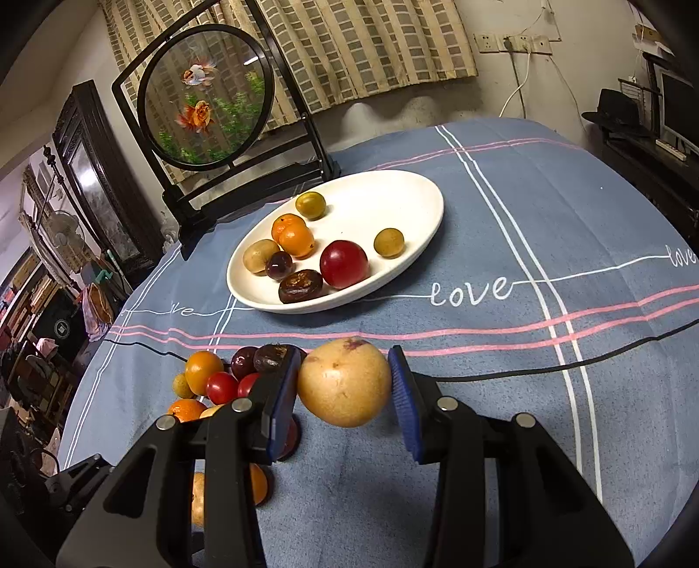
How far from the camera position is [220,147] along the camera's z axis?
0.416 m

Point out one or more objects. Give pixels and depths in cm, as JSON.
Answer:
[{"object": "white oval ceramic plate", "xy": [419, 192], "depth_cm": 28.5}, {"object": "blue striped tablecloth", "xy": [502, 210], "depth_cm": 23.4}, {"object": "black stand", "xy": [205, 96], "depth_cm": 34.3}, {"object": "purple blotch", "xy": [354, 343], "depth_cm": 11.4}]

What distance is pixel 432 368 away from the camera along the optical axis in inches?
6.37

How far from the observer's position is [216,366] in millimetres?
210

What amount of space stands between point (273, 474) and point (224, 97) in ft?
1.727

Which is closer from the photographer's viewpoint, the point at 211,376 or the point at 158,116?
the point at 211,376

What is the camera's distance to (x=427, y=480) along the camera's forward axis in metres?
0.111

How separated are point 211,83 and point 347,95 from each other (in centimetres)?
66.5

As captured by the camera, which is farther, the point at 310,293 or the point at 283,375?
the point at 310,293

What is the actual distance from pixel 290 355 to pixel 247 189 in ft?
1.494

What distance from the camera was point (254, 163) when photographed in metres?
0.436

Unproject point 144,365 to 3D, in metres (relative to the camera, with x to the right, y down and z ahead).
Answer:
(-0.270, 0.108, 0.272)

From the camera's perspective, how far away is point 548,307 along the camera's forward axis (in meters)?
0.148

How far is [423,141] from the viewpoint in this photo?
0.430 metres

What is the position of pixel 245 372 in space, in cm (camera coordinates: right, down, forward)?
(-8.0, 6.9, 19.4)

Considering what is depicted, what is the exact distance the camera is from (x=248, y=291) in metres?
0.272

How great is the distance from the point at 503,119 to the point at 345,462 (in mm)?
633

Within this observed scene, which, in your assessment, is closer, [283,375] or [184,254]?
[283,375]
